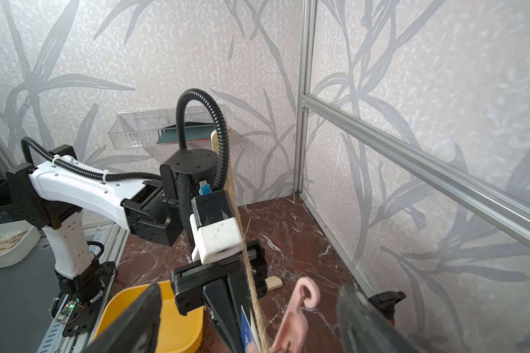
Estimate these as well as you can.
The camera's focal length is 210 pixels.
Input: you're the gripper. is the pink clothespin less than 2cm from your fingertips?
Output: nope
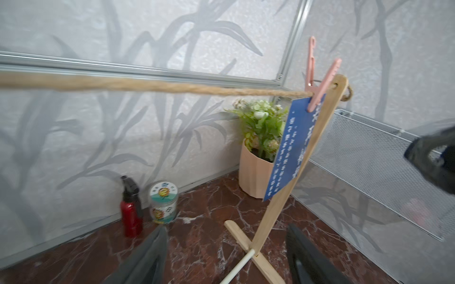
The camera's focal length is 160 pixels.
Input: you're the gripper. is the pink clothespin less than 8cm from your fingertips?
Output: nope
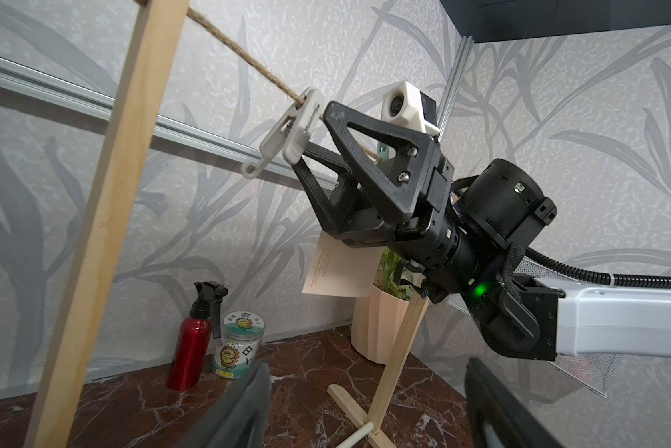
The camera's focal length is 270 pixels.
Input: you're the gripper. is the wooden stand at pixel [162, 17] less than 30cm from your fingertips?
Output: yep
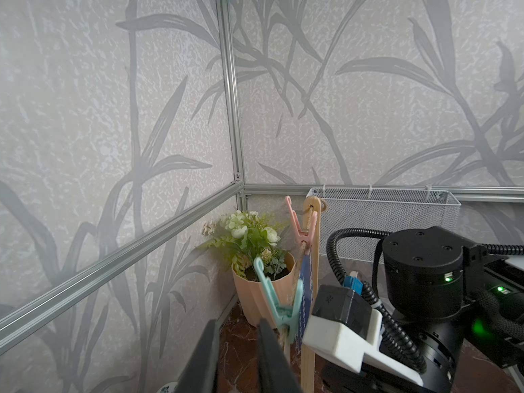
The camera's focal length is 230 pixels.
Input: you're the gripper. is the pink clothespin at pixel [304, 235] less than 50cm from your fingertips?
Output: yep
